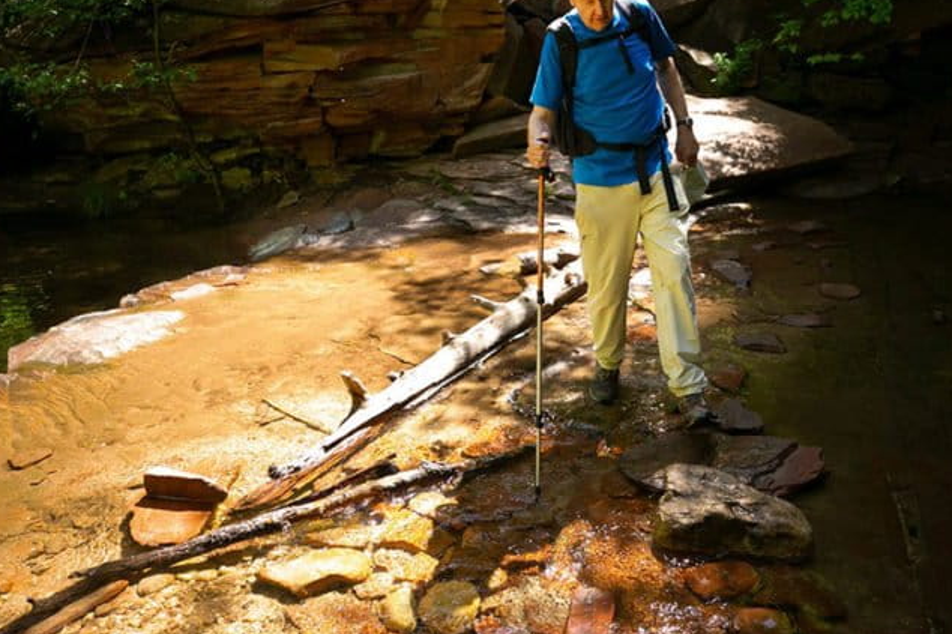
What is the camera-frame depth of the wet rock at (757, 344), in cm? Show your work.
Edges: (734, 341), (785, 344)
True span across the line of sight ≈ 32.2 cm
Apparent span = √((785 − 734)² + (344 − 341)²) = 51 px
Focal length ≈ 780 px
Distance = focal length × true span ÷ apparent span = 780 × 32.2 ÷ 51 = 492.5 cm
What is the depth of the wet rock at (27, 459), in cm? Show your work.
Edges: (7, 467), (53, 452)
True span across the line of sight ≈ 27.3 cm
Apparent span = √((53 − 7)² + (467 − 452)²) = 48 px
Distance = focal length × true span ÷ apparent span = 780 × 27.3 ÷ 48 = 443.6 cm
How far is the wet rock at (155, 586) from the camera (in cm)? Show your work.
Edges: (134, 590), (175, 576)
True span across the line of sight ≈ 17.4 cm
Apparent span = √((175 − 134)² + (590 − 576)²) = 43 px
Distance = focal length × true span ÷ apparent span = 780 × 17.4 ÷ 43 = 315.6 cm
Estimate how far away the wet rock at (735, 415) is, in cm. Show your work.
Edges: (714, 419), (762, 419)
True span across the line of sight ≈ 24.7 cm
Apparent span = 762 − 714 = 48 px
Distance = focal length × true span ÷ apparent span = 780 × 24.7 ÷ 48 = 401.4 cm
